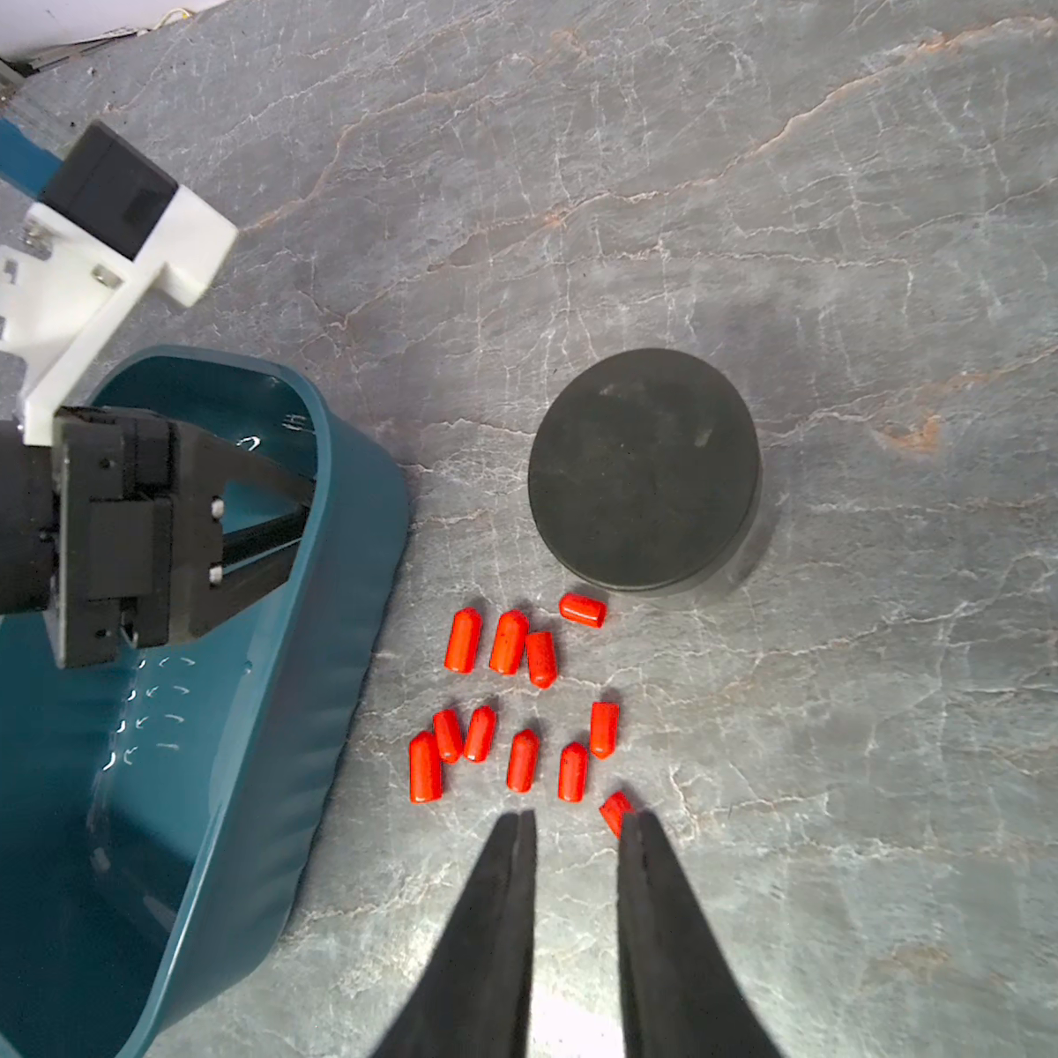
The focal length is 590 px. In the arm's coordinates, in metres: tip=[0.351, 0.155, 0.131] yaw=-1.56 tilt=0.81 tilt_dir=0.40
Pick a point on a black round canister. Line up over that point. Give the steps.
Black round canister: pixel (642, 466)
Going straight down, the gripper lands at: (702, 769)
Gap right in the picture ≈ -0.002 m
Gap up in the picture ≈ 0.081 m
Picture right, in the arm's axes = (cos(yaw), sin(yaw)) = (cos(-1.56), sin(-1.56)) = (0.011, -1.000)
Picture up, in the arm's axes = (-sin(yaw), cos(yaw)) = (1.000, 0.011)
Move = gap right * picture right + gap up * picture up = -0.002 * (0.011, -1.000) + 0.081 * (1.000, 0.011) = (0.081, 0.003) m
New position = tip + move = (0.351, 0.155) + (0.081, 0.003) = (0.432, 0.158) m
Distance to move = sqrt(0.081^2 + 0.003^2) = 0.081 m
Lined up to begin with (within 0.02 m)? 0.081 >= 0.02, so no
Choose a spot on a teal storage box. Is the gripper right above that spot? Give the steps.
Teal storage box: pixel (343, 623)
Going straight down, the gripper lands at: (702, 769)
Gap right in the picture ≈ -0.128 m
Gap up in the picture ≈ 0.045 m
Picture right, in the arm's axes = (cos(yaw), sin(yaw)) = (cos(-1.56), sin(-1.56)) = (0.011, -1.000)
Picture up, in the arm's axes = (-sin(yaw), cos(yaw)) = (1.000, 0.011)
Move = gap right * picture right + gap up * picture up = -0.128 * (0.011, -1.000) + 0.045 * (1.000, 0.011) = (0.044, 0.128) m
New position = tip + move = (0.351, 0.155) + (0.044, 0.128) = (0.395, 0.283) m
Distance to move = sqrt(0.044^2 + 0.128^2) = 0.135 m
Lined up (within 0.02 m)? 0.135 >= 0.02, so no
